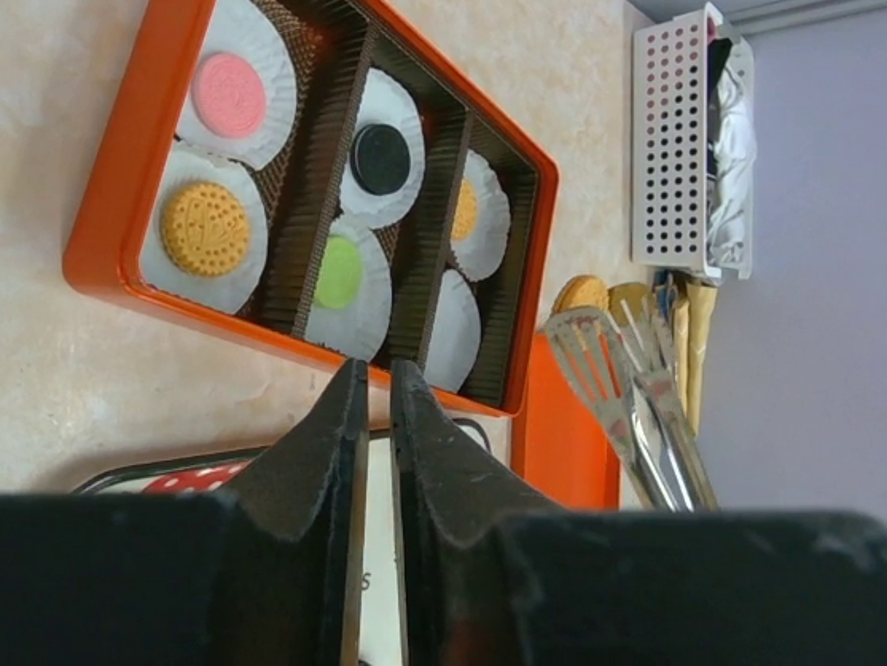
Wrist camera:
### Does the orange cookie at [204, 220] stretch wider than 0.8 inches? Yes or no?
yes

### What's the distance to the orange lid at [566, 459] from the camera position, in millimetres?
approximately 676 millimetres

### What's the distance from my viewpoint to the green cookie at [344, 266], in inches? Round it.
approximately 17 inches

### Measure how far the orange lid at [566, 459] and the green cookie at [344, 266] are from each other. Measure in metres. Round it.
approximately 0.37 metres

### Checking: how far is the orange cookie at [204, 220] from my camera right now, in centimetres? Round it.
approximately 35 centimetres

